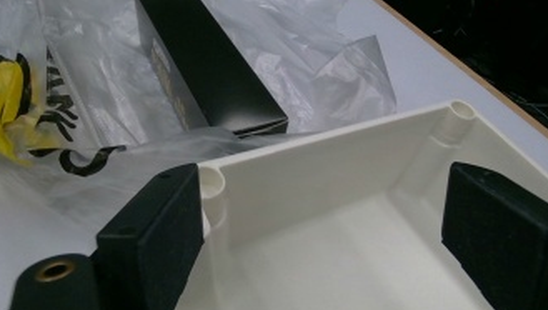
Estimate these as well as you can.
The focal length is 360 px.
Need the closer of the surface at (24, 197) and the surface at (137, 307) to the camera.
The surface at (137, 307).
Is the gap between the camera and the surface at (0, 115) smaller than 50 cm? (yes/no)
Yes.
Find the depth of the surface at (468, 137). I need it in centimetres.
23.4 cm.
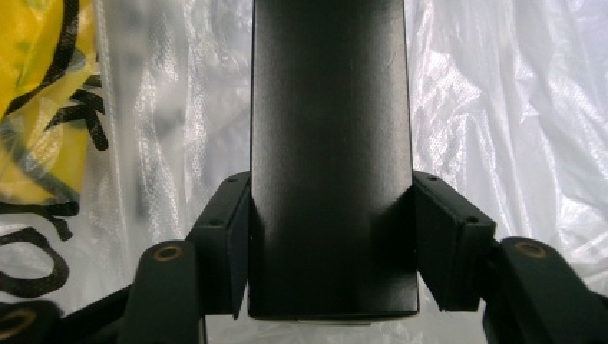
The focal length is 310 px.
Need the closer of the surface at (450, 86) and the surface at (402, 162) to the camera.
The surface at (402, 162).
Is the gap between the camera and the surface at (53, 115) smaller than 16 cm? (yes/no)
Yes.
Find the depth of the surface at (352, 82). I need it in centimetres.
9.3 cm.
